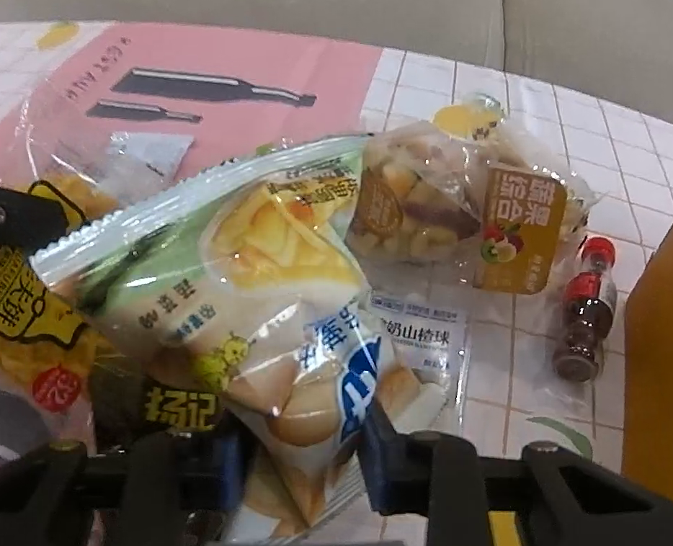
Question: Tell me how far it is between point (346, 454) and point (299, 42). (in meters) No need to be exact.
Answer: 0.43 m.

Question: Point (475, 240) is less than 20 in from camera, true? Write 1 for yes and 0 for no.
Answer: 1

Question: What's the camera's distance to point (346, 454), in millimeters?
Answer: 113 mm.

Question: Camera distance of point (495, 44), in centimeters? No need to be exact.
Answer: 52 cm.

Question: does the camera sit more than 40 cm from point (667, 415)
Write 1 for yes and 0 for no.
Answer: 0

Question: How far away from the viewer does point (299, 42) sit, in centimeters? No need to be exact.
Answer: 46 cm.

